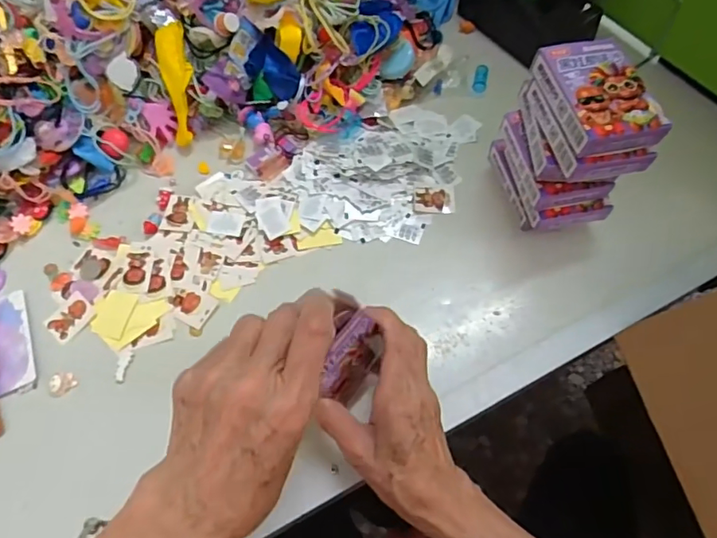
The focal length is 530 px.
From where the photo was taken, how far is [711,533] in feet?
2.738

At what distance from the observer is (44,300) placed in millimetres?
466

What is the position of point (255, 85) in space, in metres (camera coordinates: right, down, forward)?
(-0.103, -0.182, 0.526)

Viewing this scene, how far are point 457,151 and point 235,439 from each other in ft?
1.250

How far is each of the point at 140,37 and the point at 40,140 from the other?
0.443ft

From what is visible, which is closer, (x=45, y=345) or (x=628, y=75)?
(x=628, y=75)

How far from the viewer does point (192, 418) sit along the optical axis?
0.254m

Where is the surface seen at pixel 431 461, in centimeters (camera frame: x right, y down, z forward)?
(4.9, 12.8, 35.2)

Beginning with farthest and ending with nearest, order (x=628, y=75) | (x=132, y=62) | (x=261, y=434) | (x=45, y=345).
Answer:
1. (x=132, y=62)
2. (x=45, y=345)
3. (x=628, y=75)
4. (x=261, y=434)

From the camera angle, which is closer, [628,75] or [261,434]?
[261,434]

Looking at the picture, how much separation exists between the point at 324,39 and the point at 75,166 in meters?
0.269

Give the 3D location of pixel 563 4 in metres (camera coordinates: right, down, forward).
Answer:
(0.207, -0.267, 0.534)

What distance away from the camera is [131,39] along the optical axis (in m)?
0.494

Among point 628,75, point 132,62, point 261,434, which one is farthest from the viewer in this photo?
point 132,62

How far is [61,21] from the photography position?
483mm

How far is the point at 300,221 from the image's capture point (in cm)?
49.4

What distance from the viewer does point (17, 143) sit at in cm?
47.6

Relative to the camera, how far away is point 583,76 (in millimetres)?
391

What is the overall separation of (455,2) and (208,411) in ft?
1.797

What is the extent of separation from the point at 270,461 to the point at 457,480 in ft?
0.531

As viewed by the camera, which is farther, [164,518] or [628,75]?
[628,75]

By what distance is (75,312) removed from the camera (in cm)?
46.0

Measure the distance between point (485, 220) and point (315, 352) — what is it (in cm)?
29.5
